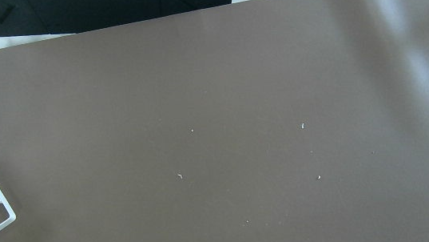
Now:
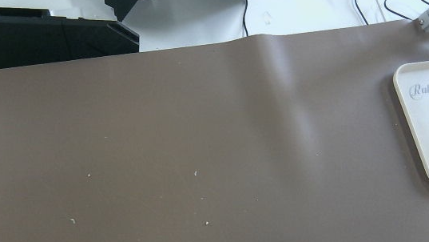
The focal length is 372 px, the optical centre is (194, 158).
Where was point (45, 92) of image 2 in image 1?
[142, 50]
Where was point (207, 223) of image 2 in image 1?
[319, 177]
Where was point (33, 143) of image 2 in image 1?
[135, 101]
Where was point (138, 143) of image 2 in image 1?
[239, 97]
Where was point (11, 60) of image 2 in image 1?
[103, 23]
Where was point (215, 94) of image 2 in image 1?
[317, 42]
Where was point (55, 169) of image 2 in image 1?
[158, 126]
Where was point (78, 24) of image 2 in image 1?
out of view
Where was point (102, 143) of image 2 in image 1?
[203, 98]
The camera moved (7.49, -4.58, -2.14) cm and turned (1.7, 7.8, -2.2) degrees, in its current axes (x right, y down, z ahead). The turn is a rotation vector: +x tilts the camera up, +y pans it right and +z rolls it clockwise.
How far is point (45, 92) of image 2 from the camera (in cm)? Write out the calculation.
Same point in image 1: (142, 50)
Lens distortion: small
Corrected for the turn = (142, 50) rotated by (-1.7, -7.8, 2.2) degrees = (94, 56)
Parallax in x = 94 - 45 = 49 px
Pixels from centre = 94 - 194 = -100 px
Depth = (focal length · move right - pixels from centre · move ahead) / parallax = (372 · 7.49 - (-100) · (-2.14)) / 49 = (2786.28 - 214) / 49 = 2572.28 / 49 = 52.5 cm
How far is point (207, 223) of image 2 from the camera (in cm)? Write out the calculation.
Same point in image 1: (319, 177)
Lens distortion: small
Corrected for the turn = (319, 177) rotated by (-1.7, -7.8, 2.2) degrees = (264, 191)
Parallax in x = 264 - 207 = 57 px
Pixels from centre = 264 - 194 = 70 px
Depth = (focal length · move right - pixels from centre · move ahead) / parallax = (372 · 7.49 - 70 · (-2.14)) / 57 = (2786.28 - (-149.8)) / 57 = 2936.08 / 57 = 51.5 cm
